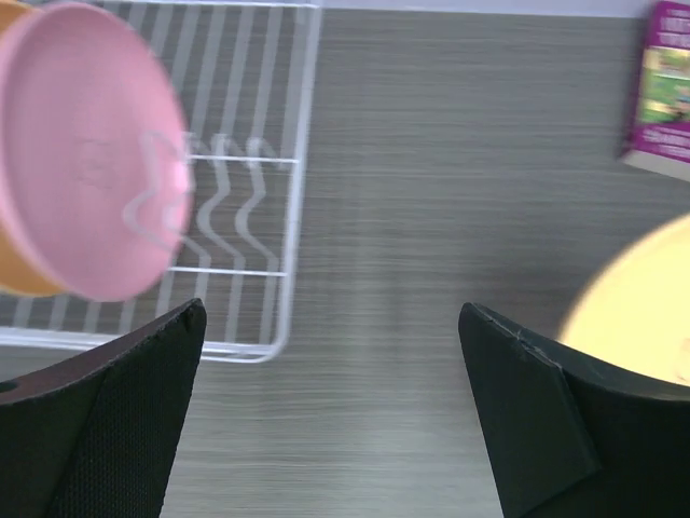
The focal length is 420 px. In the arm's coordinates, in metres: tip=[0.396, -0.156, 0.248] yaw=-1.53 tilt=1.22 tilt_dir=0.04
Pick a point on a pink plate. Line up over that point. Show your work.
Pink plate: pixel (92, 123)
Where the gripper would land: (339, 371)
Offset right in the picture ≈ -0.176 m
Offset up in the picture ≈ 0.161 m
Picture right, in the arm's axes = (cos(yaw), sin(yaw)) = (cos(-1.53), sin(-1.53)) = (0.041, -0.999)
Picture up, in the arm's axes = (-sin(yaw), cos(yaw)) = (0.999, 0.041)
Move = offset right × picture right + offset up × picture up = -0.176 × (0.041, -0.999) + 0.161 × (0.999, 0.041) = (0.154, 0.182) m
New position = tip + move = (0.396, -0.156) + (0.154, 0.182) = (0.550, 0.026) m
Length of the move = √(0.154² + 0.182²) = 0.238 m
Lined up before moving (within 0.02 m)? 0.238 ≥ 0.02, so no
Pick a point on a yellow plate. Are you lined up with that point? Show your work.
Yellow plate: pixel (629, 321)
Where the gripper would land: (339, 371)
Offset right in the picture ≈ 0.160 m
Offset up in the picture ≈ 0.012 m
Picture right, in the arm's axes = (cos(yaw), sin(yaw)) = (cos(-1.53), sin(-1.53)) = (0.041, -0.999)
Picture up, in the arm's axes = (-sin(yaw), cos(yaw)) = (0.999, 0.041)
Move = offset right × picture right + offset up × picture up = 0.160 × (0.041, -0.999) + 0.012 × (0.999, 0.041) = (0.019, -0.159) m
New position = tip + move = (0.396, -0.156) + (0.019, -0.159) = (0.415, -0.315) m
Length of the move = √(0.019² + (-0.159)²) = 0.160 m
Lined up (within 0.02 m)? 0.160 ≥ 0.02, so no
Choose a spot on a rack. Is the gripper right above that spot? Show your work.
Rack: pixel (254, 49)
Where the gripper would land: (339, 371)
Offset right in the picture ≈ -0.090 m
Offset up in the picture ≈ 0.336 m
Picture right, in the arm's axes = (cos(yaw), sin(yaw)) = (cos(-1.53), sin(-1.53)) = (0.041, -0.999)
Picture up, in the arm's axes = (-sin(yaw), cos(yaw)) = (0.999, 0.041)
Move = offset right × picture right + offset up × picture up = -0.090 × (0.041, -0.999) + 0.336 × (0.999, 0.041) = (0.332, 0.104) m
New position = tip + move = (0.396, -0.156) + (0.332, 0.104) = (0.728, -0.052) m
Length of the move = √(0.332² + 0.104²) = 0.348 m
Lined up (within 0.02 m)? 0.348 ≥ 0.02, so no
